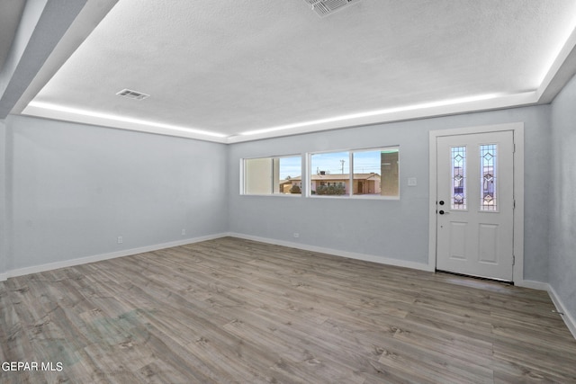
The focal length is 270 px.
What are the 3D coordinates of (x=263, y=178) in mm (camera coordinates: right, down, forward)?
(-633, -345, 6789)

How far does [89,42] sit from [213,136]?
14.2ft

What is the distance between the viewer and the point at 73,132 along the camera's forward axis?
14.7 feet

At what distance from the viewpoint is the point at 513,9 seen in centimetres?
184

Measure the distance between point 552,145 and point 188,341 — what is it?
4.65 meters

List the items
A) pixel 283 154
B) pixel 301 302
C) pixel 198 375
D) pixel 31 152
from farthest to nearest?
pixel 283 154 > pixel 31 152 > pixel 301 302 > pixel 198 375

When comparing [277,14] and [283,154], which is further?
[283,154]

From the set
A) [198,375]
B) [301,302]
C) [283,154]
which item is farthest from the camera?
[283,154]

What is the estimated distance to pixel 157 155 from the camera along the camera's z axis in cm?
562

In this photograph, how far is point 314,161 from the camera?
570cm

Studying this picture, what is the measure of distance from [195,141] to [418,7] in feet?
18.0

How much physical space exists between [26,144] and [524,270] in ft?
24.1

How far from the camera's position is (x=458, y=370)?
1.95 meters

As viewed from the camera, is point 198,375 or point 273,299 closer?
point 198,375

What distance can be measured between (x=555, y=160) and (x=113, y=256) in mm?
6822

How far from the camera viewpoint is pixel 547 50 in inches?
93.3

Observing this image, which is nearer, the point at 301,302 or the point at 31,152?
the point at 301,302

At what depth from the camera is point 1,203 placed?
12.4 feet

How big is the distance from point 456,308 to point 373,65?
2.78 meters

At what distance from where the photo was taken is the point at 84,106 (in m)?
4.16

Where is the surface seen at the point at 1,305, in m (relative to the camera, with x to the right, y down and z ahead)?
(-3.22, 1.27, 2.98)

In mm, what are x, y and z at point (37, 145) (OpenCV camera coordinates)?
(-3895, -727, 4125)

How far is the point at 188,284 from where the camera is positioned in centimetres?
365
